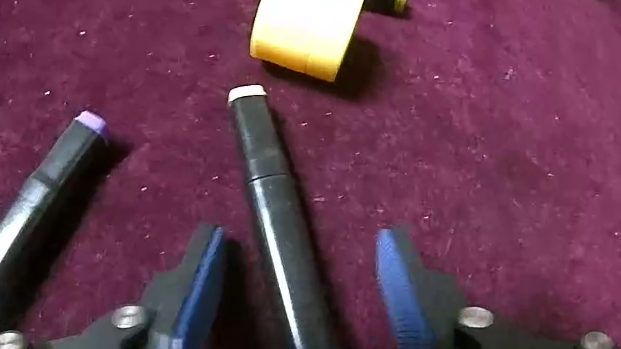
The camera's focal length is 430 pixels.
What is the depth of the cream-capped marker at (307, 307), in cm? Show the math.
True span ≈ 1.4 cm
Edge pixels: (277, 316), (328, 302)
Span in the image = sqrt((328 - 277)^2 + (316 - 302)^2) = 53 px
Depth = focal length * true span / span in the image = 430 * 1.4 / 53 = 11.4 cm
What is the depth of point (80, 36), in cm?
16.0
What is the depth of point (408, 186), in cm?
14.4
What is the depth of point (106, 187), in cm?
12.8
